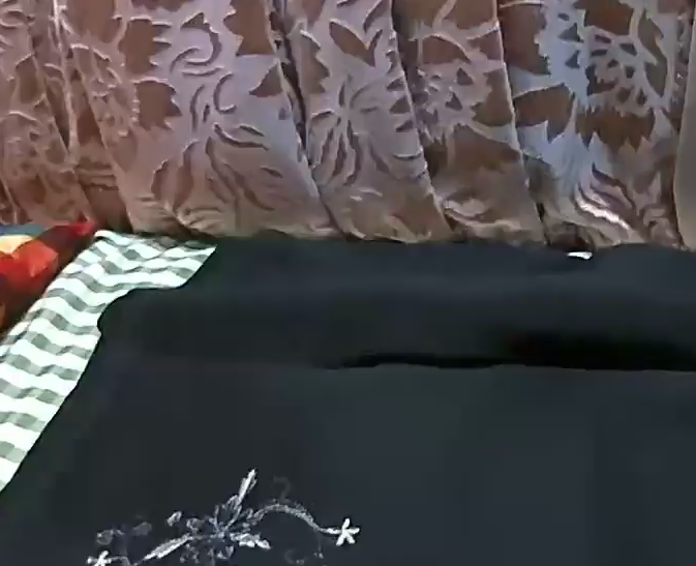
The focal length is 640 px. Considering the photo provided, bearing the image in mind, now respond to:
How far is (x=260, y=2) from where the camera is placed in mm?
455

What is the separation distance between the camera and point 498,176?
0.47 metres

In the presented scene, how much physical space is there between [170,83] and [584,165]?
338 mm

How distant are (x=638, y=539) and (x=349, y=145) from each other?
0.37m

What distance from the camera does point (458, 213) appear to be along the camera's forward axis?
50.9cm

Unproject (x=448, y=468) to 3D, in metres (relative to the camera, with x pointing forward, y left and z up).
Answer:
(0.272, -0.044, -0.082)

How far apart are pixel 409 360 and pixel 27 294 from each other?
0.37 meters

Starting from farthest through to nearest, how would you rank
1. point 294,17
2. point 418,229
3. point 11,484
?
point 418,229, point 294,17, point 11,484

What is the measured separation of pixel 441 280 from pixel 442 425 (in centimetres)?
10.5

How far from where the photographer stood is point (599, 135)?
0.44 meters

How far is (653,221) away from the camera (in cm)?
47.4

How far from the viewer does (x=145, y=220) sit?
0.63m

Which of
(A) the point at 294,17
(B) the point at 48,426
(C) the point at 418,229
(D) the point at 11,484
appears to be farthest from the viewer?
(C) the point at 418,229

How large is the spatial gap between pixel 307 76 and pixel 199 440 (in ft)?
0.96

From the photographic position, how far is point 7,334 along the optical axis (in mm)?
503

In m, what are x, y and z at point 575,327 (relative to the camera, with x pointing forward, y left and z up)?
(0.332, -0.123, -0.022)

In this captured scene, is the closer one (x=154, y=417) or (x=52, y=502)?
(x=52, y=502)

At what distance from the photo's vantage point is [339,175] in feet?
1.72

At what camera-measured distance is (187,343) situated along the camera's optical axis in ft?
1.30

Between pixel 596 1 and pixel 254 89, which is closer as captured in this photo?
pixel 596 1

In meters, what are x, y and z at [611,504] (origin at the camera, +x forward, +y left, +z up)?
(0.237, -0.108, -0.091)

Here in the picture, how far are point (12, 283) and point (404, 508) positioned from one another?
1.405ft

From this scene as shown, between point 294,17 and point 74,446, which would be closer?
point 74,446
